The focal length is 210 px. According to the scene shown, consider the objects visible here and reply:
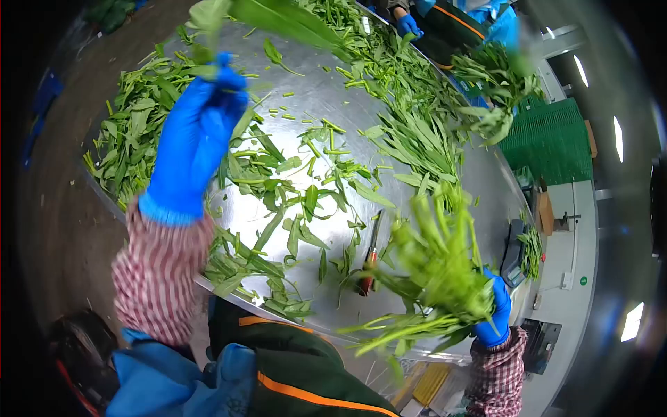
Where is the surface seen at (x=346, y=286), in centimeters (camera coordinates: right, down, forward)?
(1.2, 20.1, 50.7)

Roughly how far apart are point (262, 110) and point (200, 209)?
14.96 inches

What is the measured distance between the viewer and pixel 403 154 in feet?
2.033

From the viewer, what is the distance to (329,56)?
548mm

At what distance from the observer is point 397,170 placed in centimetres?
61.8

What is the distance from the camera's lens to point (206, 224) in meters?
0.208

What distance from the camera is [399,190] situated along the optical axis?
61.3 cm

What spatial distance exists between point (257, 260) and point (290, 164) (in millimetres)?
225

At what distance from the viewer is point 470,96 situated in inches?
92.89

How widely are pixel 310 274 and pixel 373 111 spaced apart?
497mm

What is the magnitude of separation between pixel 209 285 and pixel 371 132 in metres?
0.570

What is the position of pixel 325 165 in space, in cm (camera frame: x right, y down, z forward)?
(-4.0, -10.1, 51.5)

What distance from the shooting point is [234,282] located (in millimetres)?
380

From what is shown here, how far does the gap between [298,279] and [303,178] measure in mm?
235

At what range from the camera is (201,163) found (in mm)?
159

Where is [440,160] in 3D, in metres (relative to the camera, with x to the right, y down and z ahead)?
(0.322, -0.150, 0.636)

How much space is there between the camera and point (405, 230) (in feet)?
0.715
